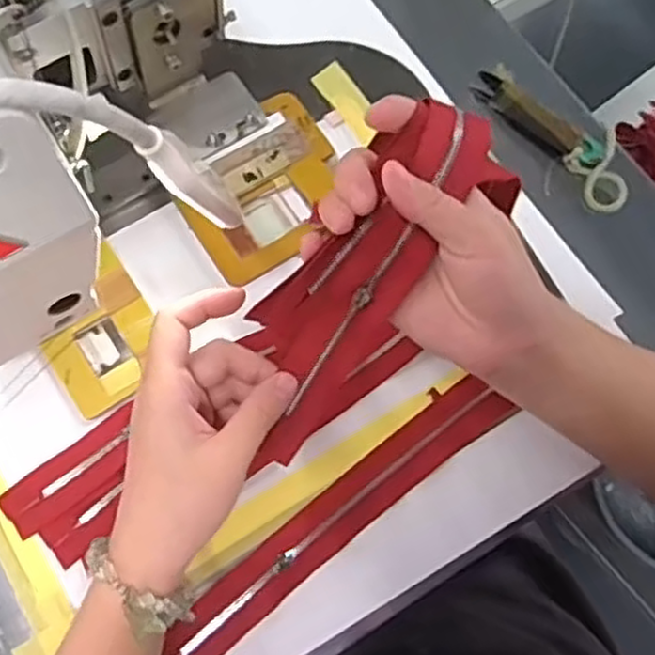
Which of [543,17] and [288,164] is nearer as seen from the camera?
[288,164]

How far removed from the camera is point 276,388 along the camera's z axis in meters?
0.354

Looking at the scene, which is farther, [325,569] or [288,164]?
[288,164]

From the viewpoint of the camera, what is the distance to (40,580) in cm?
41.2

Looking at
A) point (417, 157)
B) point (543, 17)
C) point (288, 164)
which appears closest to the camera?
point (417, 157)

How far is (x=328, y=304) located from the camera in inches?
14.05

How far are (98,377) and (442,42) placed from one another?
1.153 ft

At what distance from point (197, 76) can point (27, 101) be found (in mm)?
303

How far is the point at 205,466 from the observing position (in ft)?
1.089

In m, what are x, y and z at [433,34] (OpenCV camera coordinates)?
(0.076, -0.220, 0.562)

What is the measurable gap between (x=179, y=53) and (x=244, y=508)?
298 millimetres

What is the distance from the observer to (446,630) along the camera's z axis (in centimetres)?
53.4

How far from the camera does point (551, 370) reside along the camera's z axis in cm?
36.3

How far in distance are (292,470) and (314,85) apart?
27.6 cm

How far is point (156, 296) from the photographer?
46.6 centimetres

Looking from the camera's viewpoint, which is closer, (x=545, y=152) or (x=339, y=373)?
(x=339, y=373)

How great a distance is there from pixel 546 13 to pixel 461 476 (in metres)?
0.540

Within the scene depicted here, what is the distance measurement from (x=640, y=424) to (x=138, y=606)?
0.255m

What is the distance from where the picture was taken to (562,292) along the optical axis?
0.504m

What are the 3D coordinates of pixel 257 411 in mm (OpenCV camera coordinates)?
(-35, 40, 349)

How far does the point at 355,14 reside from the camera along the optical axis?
0.576 metres

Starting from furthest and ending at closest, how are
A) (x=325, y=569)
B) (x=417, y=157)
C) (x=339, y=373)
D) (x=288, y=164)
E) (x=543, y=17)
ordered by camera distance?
1. (x=543, y=17)
2. (x=288, y=164)
3. (x=325, y=569)
4. (x=339, y=373)
5. (x=417, y=157)

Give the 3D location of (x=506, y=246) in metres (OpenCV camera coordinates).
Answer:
(0.077, -0.036, 0.339)
